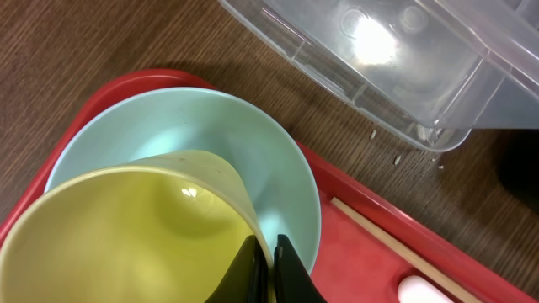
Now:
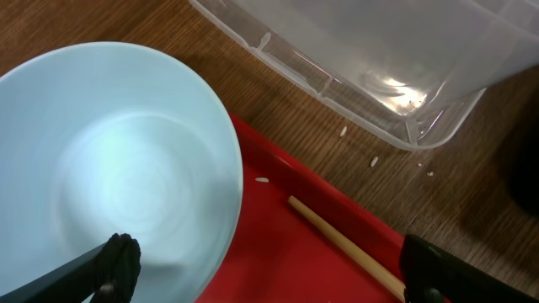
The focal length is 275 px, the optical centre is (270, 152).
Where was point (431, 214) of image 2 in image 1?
[439, 199]
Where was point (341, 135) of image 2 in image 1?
[371, 138]
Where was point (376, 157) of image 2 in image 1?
[399, 156]
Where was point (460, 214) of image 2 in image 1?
[460, 197]
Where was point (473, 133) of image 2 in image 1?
[476, 128]
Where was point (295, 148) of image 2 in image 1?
[331, 152]
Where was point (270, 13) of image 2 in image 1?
[303, 15]
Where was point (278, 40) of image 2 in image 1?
[312, 46]
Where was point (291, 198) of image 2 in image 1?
[334, 199]
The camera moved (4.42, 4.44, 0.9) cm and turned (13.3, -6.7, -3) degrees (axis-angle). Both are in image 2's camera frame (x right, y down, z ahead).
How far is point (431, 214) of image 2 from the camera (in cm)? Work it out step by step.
Match in image 1: (439, 199)
Lens distortion: small
Without the rotation = (439, 199) rotated by (-13.3, 6.7, 3) degrees = (498, 288)
Disparity in y = 288 − 214 = 74 px
Pixels from centre = 288 − 152 = 136 px
Depth = (focal length × move down − pixels from centre × move ahead) ÷ disparity = (275 × 4.44 − 136 × 0.9) ÷ 74 = (1221 − 122.4) ÷ 74 = 1098.6 ÷ 74 = 14.8 cm
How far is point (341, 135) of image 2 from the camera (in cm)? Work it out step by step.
Match in image 1: (371, 138)
Lens distortion: small
Without the rotation = (371, 138) rotated by (-13.3, 6.7, 3) degrees = (411, 210)
Disparity in y = 210 − 135 = 75 px
Pixels from centre = 210 − 152 = 58 px
Depth = (focal length × move down − pixels from centre × move ahead) ÷ disparity = (275 × 4.44 − 58 × 0.9) ÷ 75 = (1221 − 52.2) ÷ 75 = 1168.8 ÷ 75 = 15.6 cm
